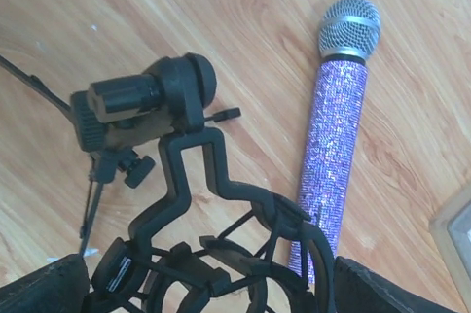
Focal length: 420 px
Which way should I jog the tool to line it up with the purple glitter microphone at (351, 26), left or right?
=> right
How far away does the purple glitter microphone sit from the point where this was shot? I need it in centimetres.
=> 33.3
